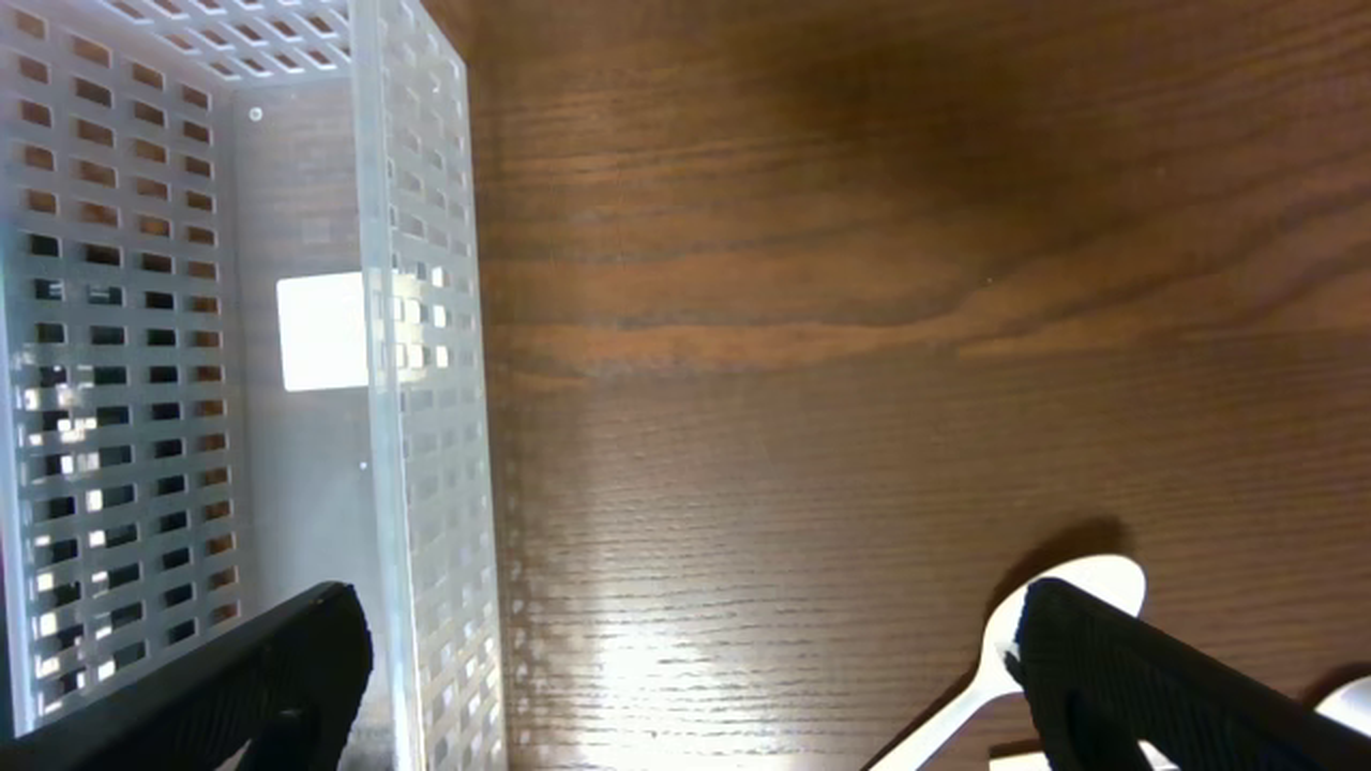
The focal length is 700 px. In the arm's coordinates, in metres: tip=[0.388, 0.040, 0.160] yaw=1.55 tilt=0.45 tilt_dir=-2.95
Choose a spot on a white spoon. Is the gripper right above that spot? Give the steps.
White spoon: pixel (1106, 575)
Spot straight below the gripper: (728, 480)
Gap right in the picture ≈ 0.131 m
Gap up in the picture ≈ -0.029 m
Picture right, in the arm's axes = (cos(yaw), sin(yaw)) = (cos(1.55), sin(1.55)) = (0.021, 1.000)
Picture up, in the arm's axes = (-sin(yaw), cos(yaw)) = (-1.000, 0.021)
Move = gap right · picture right + gap up · picture up = 0.131 · (0.021, 1.000) + (-0.029) · (-1.000, 0.021) = (0.032, 0.130) m
New position = tip + move = (0.388, 0.040) + (0.032, 0.130) = (0.420, 0.170) m
Distance to move = √(0.032² + 0.130²) = 0.134 m
Lined up (within 0.02 m)? 0.134 ≥ 0.02, so no
